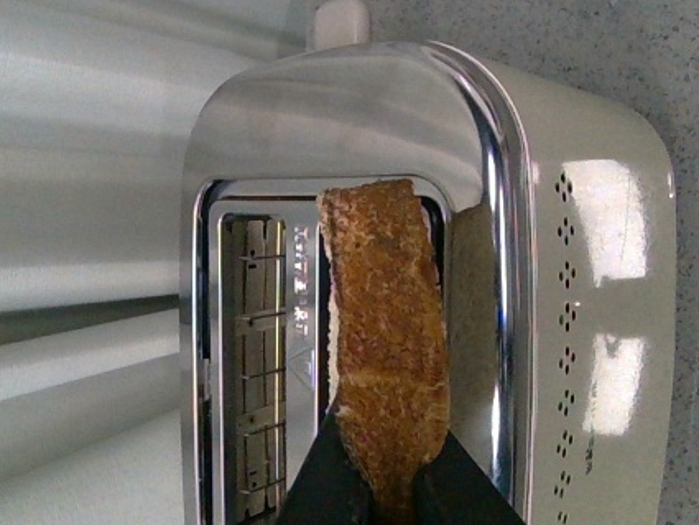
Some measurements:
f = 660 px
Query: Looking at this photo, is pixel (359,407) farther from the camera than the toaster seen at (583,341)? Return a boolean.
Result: False
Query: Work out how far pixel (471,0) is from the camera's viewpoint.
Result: It's roughly 37 cm from the lens.
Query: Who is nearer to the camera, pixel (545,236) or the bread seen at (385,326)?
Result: The bread seen at (385,326) is the nearer one.
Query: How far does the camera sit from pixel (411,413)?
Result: Close to 8 cm.
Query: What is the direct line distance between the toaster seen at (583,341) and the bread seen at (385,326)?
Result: Roughly 15 cm in a straight line.
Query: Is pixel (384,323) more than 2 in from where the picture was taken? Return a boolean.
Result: True
